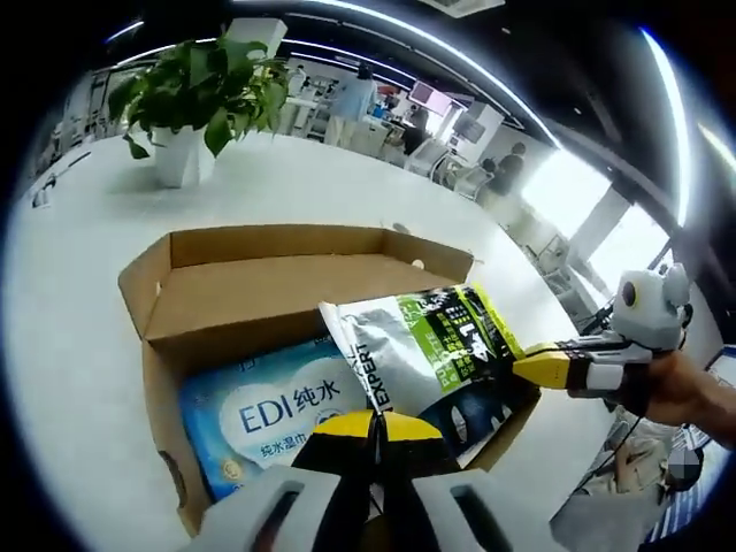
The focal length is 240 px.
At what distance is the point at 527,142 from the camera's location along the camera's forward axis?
3.736 m

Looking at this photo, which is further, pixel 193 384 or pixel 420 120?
pixel 420 120

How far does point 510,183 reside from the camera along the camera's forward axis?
2588mm

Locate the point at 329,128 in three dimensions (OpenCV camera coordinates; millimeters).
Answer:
(-531, -1830, 2096)

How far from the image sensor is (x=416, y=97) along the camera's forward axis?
220.8 cm

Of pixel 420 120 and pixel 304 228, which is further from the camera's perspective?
pixel 420 120

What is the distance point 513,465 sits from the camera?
0.221 m

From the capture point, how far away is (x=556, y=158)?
3.258m

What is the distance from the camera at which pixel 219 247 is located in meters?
0.220

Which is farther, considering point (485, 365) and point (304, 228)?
point (304, 228)

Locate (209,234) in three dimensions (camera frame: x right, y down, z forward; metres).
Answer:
(-0.181, -0.069, 0.207)

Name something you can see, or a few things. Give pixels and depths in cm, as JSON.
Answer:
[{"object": "blue wipes pack", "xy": [270, 414], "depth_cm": 13.8}, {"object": "open cardboard shoe box", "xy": [219, 282], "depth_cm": 17.3}, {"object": "silver-green pouch", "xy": [426, 345], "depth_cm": 15.0}]

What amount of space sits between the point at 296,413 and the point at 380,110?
5.530 m

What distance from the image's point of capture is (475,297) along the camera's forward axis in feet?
0.656

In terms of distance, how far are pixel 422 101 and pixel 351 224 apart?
302.4 centimetres

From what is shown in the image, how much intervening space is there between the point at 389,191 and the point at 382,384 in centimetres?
62.9

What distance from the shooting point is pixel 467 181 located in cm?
261.8

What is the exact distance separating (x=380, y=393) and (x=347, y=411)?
4.9cm
